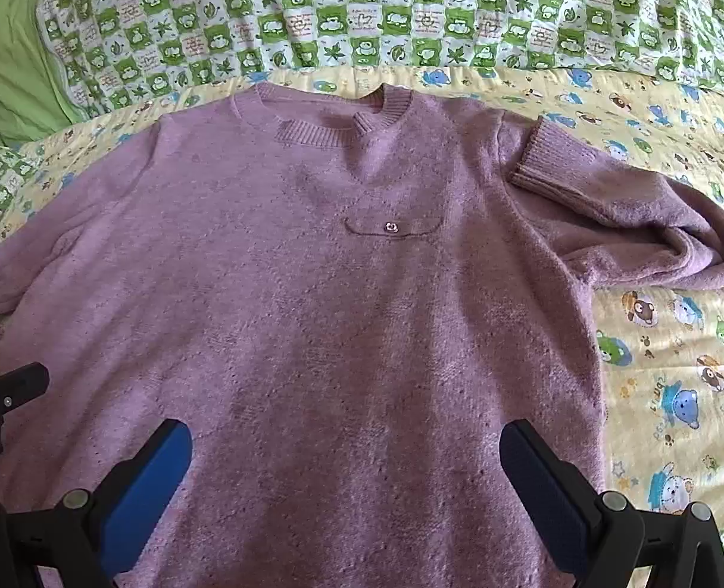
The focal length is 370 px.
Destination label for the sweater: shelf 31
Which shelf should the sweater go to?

Shelf 31

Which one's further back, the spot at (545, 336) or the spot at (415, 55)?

From the camera's viewpoint, the farther of the spot at (545, 336) and the spot at (415, 55) is the spot at (415, 55).

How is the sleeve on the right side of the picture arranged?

Folded back on itself

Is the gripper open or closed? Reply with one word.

Open

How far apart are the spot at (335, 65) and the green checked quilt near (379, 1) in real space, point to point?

The direct distance between the spot at (335, 65) and the green checked quilt near (379, 1) works out to 11.7 centimetres.

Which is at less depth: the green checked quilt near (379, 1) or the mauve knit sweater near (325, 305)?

Between the green checked quilt near (379, 1) and the mauve knit sweater near (325, 305), the one closer to the camera is the mauve knit sweater.

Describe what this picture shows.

A mauve knit sweater is spread out on yellow bedding with a cartoon animal print, with green checked fabric behind it and black and blue gripper fingers in the foreground.

